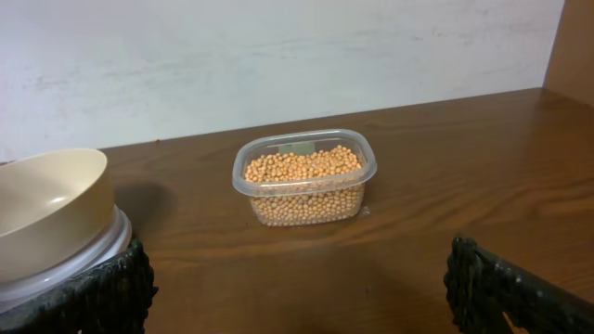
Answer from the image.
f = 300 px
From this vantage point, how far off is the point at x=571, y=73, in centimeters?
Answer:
57.2 cm
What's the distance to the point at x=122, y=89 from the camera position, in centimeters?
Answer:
54.9 cm
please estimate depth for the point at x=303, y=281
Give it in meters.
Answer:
0.289 m
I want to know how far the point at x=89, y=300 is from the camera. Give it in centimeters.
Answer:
6.8 cm
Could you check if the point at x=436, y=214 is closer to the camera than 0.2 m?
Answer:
no
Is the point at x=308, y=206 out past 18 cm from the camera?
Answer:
yes
